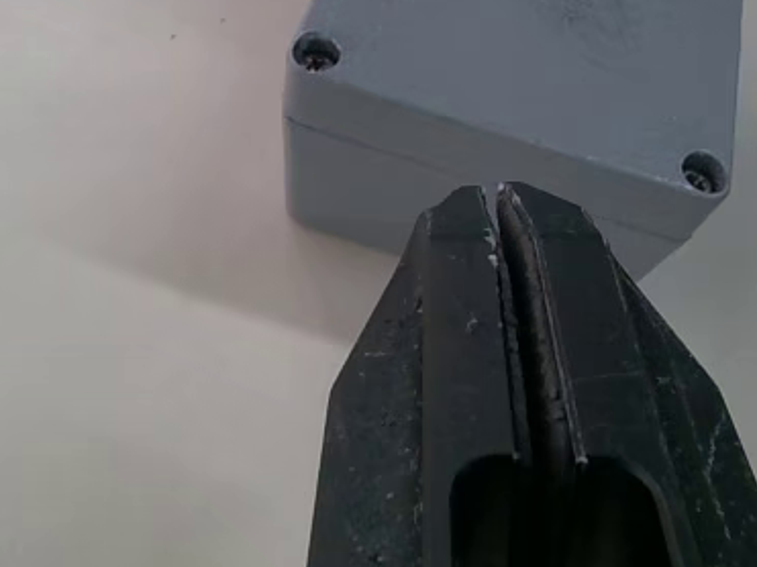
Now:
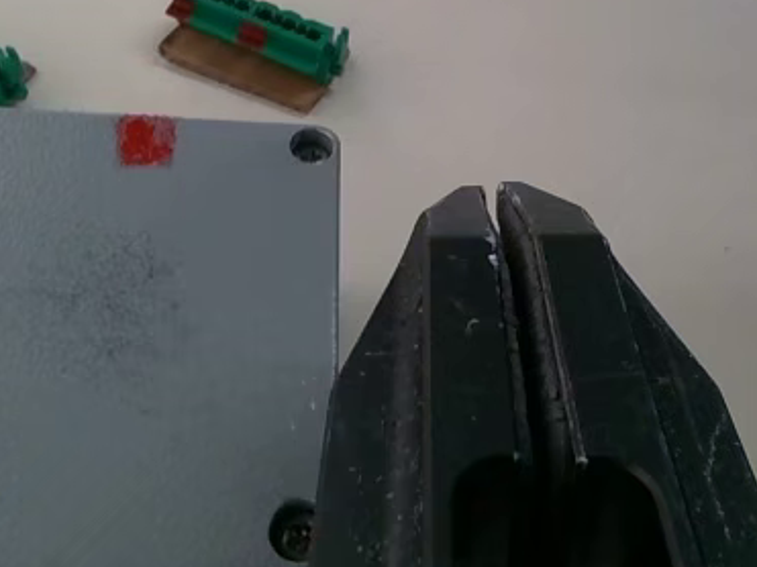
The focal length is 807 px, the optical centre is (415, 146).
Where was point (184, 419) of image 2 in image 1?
[624, 77]
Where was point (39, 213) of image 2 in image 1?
out of view
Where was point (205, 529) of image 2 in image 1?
[639, 148]
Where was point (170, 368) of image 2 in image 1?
[614, 42]
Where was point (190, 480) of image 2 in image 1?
[629, 116]
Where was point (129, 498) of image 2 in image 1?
[584, 113]
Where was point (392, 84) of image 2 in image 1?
out of view
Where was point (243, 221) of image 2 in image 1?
out of view
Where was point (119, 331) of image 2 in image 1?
[577, 8]
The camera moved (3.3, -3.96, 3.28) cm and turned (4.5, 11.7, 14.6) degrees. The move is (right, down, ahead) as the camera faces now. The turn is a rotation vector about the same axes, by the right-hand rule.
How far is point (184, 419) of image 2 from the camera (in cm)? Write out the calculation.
Match in image 1: (624, 77)
Lens distortion: small
With the camera's turn undone = (624, 77) rotated by (-4.5, -11.7, -14.6) degrees = (441, 113)
Disparity in y = 113 - 419 = -306 px
Pixels from centre = 113 - 146 = -33 px
Depth = (focal length · move down - pixels from centre · move ahead) / disparity = (807 · (-3.96) - (-33) · 3.28) / (-306) = (-3195.72 - (-108.24)) / (-306) = -3087.48 / (-306) = 10.1 cm
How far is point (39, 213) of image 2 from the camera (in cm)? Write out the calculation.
Match in image 1: out of view, so can't triangulate
Depth by eye ≈ 11.5 cm
